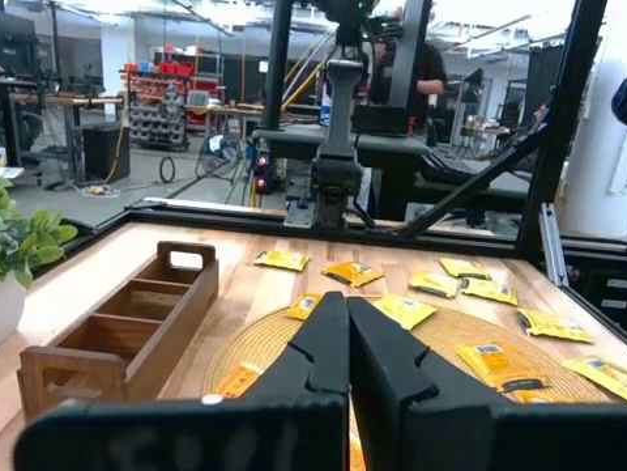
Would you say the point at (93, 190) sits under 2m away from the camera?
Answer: no
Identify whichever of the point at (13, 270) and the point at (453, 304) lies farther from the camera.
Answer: the point at (453, 304)
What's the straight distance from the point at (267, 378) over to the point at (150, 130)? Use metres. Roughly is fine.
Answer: about 4.91m
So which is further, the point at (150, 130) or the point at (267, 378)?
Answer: the point at (150, 130)
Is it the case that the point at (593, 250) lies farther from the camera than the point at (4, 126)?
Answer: no
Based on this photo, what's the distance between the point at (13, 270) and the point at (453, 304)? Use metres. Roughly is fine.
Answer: about 0.53m
